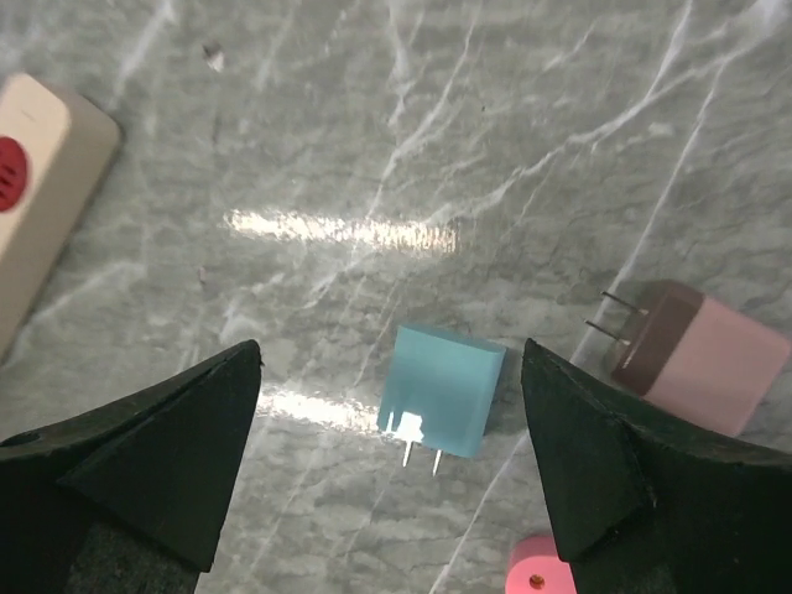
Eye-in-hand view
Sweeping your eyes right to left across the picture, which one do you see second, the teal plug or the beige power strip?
the beige power strip
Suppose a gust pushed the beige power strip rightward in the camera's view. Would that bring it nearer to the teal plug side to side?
yes
